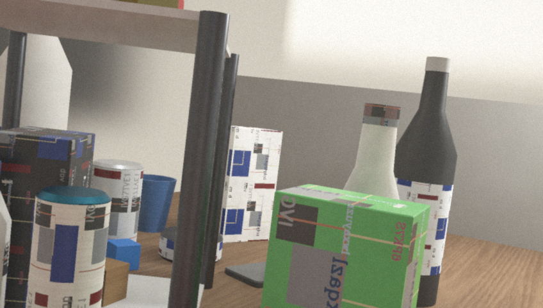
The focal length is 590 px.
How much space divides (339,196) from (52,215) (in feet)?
0.65

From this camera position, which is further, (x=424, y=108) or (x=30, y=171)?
(x=424, y=108)

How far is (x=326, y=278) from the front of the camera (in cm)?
37.1

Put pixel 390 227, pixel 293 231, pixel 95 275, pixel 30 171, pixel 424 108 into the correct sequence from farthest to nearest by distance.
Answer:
1. pixel 424 108
2. pixel 30 171
3. pixel 95 275
4. pixel 293 231
5. pixel 390 227

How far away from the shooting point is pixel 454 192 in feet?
4.04

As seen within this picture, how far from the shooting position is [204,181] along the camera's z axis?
0.37 m

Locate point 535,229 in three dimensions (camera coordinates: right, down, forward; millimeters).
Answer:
(516, 147, 1161)

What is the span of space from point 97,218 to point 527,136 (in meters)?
0.97

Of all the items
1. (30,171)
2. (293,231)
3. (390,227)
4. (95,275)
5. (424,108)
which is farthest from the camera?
(424,108)

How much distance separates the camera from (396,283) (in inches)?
13.91

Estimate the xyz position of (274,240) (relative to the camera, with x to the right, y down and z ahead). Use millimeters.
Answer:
(2, 56, 384)

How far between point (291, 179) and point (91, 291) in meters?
0.99

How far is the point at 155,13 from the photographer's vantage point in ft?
1.20

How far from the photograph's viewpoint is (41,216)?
419mm

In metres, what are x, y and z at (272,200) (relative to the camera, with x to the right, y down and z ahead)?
(0.002, 0.075, 0.964)

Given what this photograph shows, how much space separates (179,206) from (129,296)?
0.29 meters

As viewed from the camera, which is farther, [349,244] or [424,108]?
[424,108]

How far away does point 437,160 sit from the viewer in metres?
0.70

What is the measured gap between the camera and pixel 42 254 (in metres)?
0.42

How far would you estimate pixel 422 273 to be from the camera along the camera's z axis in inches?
28.06

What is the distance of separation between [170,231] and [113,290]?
215 millimetres

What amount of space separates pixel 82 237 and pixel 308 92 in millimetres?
1003
